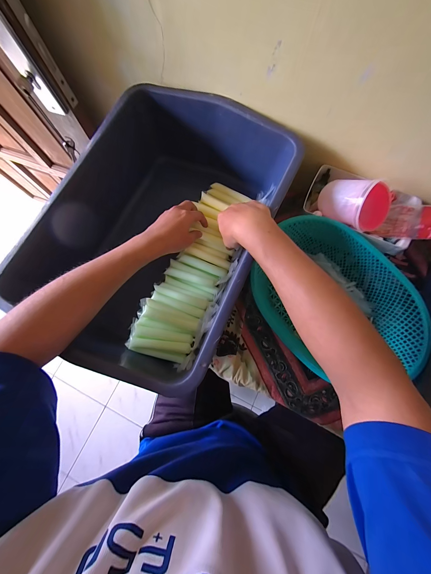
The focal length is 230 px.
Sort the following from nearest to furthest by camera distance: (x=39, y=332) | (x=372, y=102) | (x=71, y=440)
(x=39, y=332) < (x=372, y=102) < (x=71, y=440)

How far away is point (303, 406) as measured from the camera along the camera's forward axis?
0.43 meters

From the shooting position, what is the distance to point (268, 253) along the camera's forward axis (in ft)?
0.95

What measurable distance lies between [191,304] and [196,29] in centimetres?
44.4

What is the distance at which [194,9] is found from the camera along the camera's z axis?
33.7 cm

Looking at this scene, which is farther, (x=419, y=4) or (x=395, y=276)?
(x=395, y=276)

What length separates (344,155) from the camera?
423 millimetres

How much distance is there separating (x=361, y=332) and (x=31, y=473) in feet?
1.19

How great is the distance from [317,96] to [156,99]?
0.30 metres

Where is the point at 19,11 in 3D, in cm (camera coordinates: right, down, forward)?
(-30.8, -43.4, 35.9)

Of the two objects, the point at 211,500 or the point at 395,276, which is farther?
the point at 395,276

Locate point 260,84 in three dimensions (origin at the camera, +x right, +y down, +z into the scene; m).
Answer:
(0.075, -0.339, 0.382)

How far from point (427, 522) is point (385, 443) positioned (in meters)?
0.05

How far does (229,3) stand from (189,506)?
62.6 cm

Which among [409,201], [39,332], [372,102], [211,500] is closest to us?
[211,500]

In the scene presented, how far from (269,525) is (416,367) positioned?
30.3cm

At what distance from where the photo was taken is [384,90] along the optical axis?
0.33 m

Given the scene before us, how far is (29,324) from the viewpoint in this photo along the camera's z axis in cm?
27.4

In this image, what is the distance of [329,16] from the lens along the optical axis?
286mm

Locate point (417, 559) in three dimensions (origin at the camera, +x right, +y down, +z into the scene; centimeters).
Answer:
(13.2, 17.9, 15.0)

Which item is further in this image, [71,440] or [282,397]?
[71,440]

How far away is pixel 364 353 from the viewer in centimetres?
22.1

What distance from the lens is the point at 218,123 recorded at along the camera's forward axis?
1.512ft
